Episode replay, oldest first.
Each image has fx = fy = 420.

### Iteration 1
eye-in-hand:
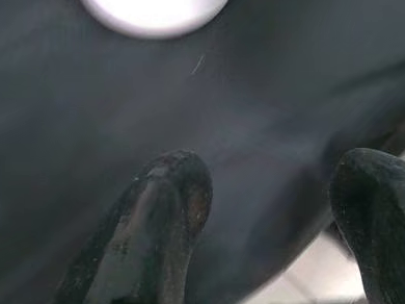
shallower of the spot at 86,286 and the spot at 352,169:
spot at 86,286

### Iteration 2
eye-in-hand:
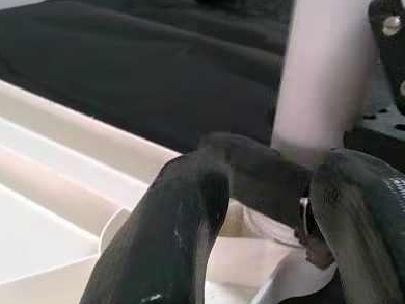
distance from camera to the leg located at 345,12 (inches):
6
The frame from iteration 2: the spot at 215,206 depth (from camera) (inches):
3
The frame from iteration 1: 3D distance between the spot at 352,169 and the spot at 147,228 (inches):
2

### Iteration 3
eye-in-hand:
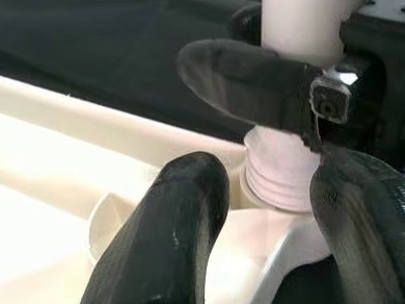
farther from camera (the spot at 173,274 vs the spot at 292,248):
spot at 292,248
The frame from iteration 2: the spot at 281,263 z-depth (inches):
7
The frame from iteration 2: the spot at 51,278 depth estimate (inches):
7
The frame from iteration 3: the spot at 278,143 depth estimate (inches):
6
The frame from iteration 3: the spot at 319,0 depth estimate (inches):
5
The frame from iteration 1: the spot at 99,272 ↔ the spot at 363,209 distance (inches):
2
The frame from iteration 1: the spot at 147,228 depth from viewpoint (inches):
3
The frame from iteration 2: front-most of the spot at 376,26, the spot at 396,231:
spot at 396,231
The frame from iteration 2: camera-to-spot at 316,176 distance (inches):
4
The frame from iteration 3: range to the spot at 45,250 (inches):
8
